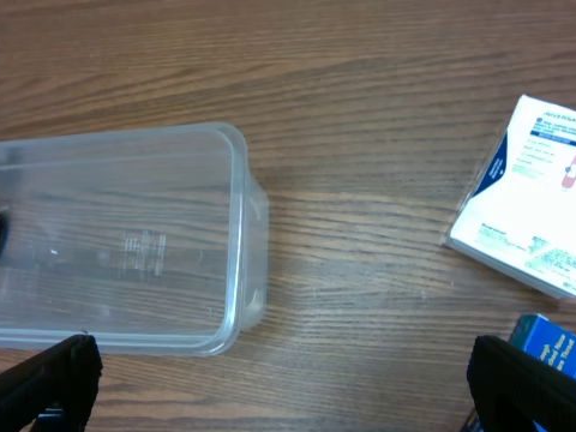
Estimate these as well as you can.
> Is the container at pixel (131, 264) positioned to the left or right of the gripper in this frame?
left
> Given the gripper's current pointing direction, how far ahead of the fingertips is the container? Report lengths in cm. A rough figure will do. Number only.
21
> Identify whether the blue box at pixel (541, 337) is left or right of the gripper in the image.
right
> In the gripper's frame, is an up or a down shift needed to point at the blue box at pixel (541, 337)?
down
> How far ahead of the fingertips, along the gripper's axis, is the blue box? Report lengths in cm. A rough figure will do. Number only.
11
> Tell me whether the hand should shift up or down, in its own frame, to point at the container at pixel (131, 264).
down
